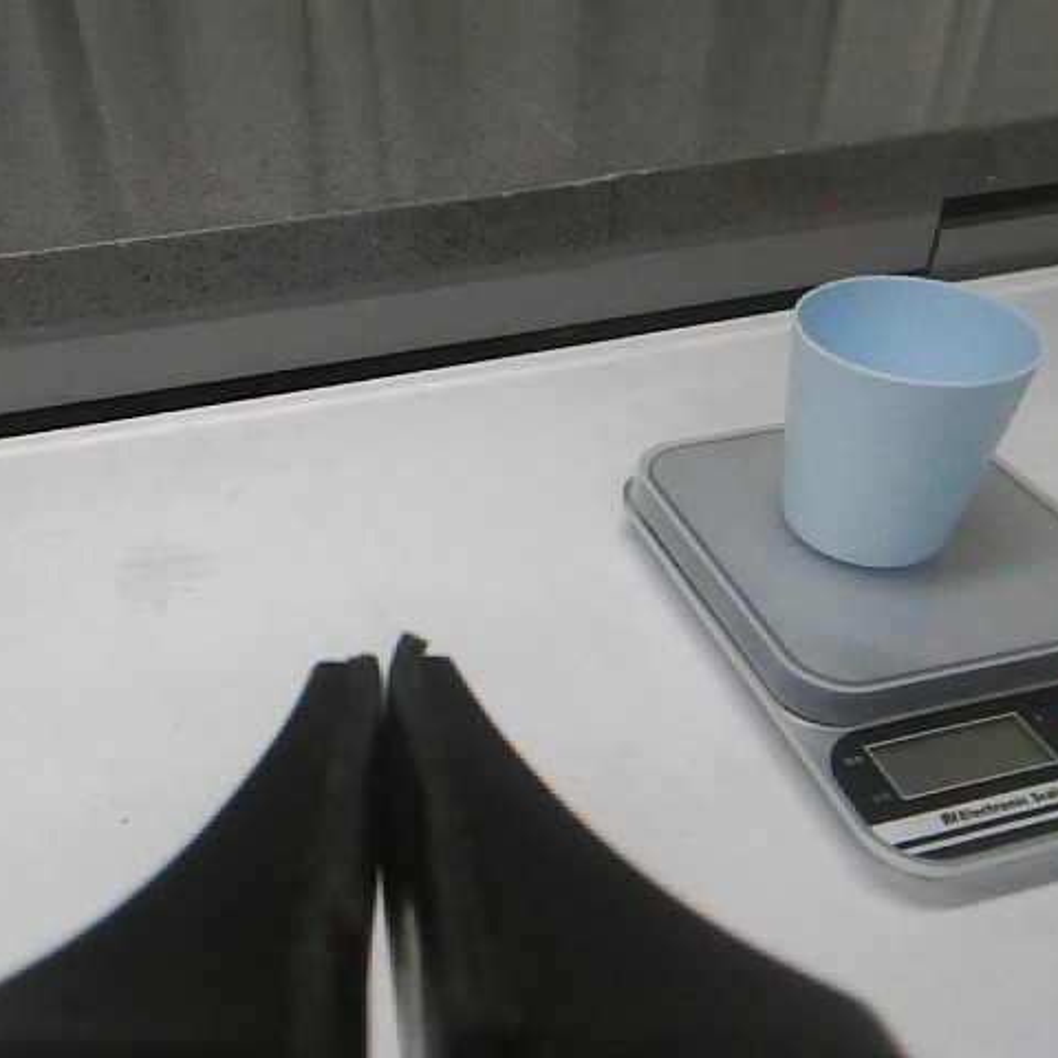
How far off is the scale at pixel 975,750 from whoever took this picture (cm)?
34 cm.
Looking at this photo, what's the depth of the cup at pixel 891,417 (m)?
0.35 m.
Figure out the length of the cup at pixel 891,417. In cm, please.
10 cm.
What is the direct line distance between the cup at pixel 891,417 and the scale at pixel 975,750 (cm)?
11 cm.
